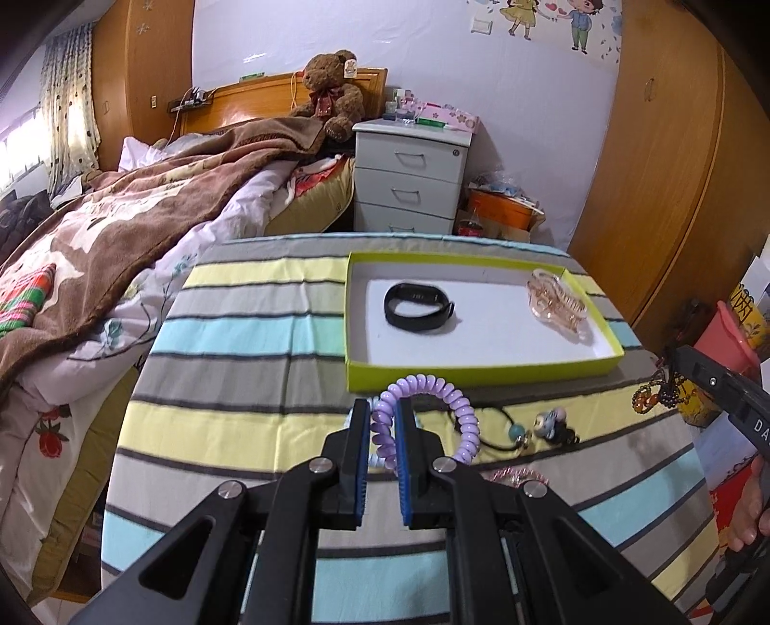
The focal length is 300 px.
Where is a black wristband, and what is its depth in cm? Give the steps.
Position in the image: (404, 292)
Opposite edges: (384, 304), (453, 312)
Size in pixels = sqrt((453 - 384)^2 + (312 - 304)^2) = 69 px
Actual size: about 6.8 cm
Distance from the camera = focal length * actual size / size in pixels = 300 * 6.8 / 69 = 29.6 cm
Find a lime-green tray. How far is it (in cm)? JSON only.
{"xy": [498, 319], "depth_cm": 28.8}
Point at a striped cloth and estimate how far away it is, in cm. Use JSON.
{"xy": [239, 393], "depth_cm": 20.9}
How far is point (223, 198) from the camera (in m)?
0.590
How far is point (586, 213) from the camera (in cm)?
104.6
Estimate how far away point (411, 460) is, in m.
0.081
